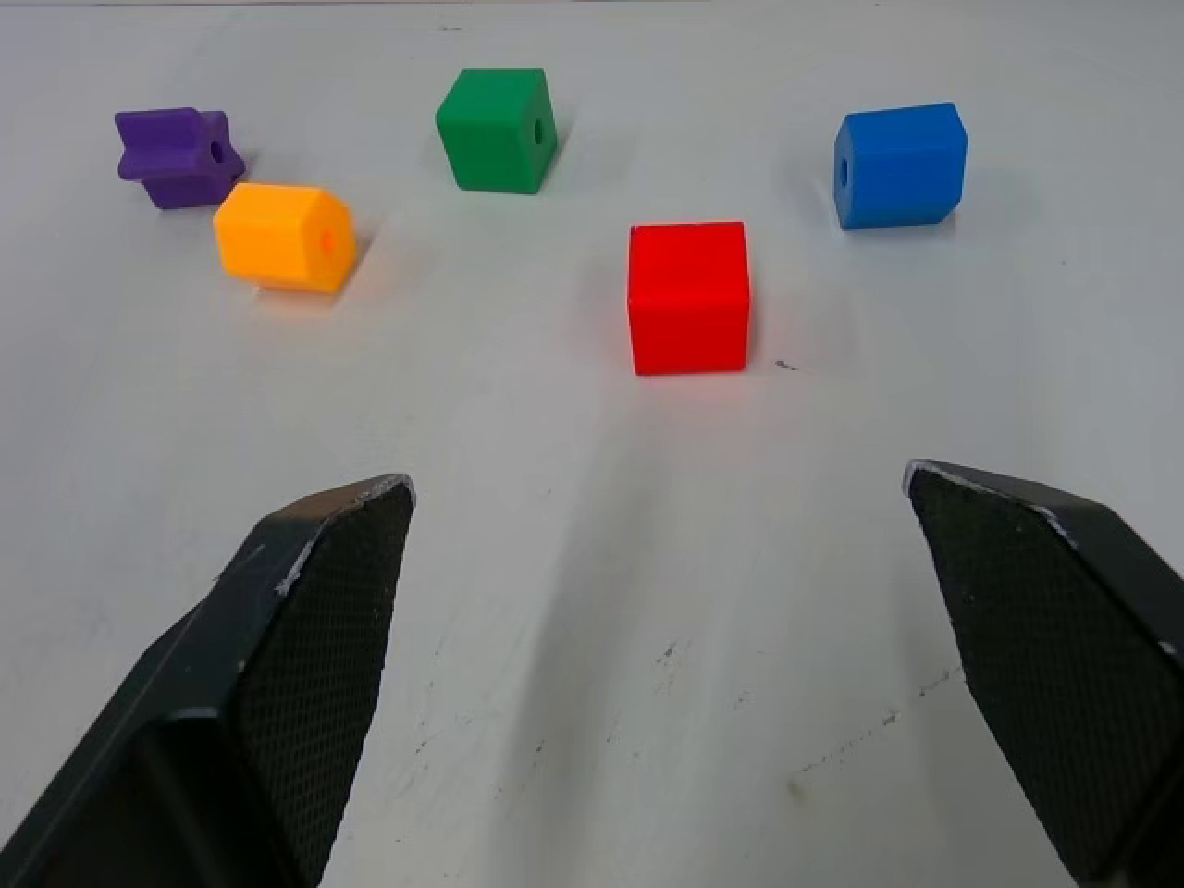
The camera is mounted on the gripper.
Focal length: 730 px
Switching this landscape shot to portrait by rotating it 90 degrees to the left, is the yellow-orange block @ (285,235) below or above the green block @ (494,121)? Answer: below
If a robot misplaced the purple block @ (178,152) onto the green block @ (494,121)'s location, which direction in the image fixes it, right or left? Answer: left
Moving leftward in the image from the blue block @ (901,156), is the gripper heading toward or away from the purple block @ (178,152)? Answer: toward
To shift the view from the yellow-orange block @ (285,235) toward the red block @ (689,269), should the camera pan right or left? Answer: right
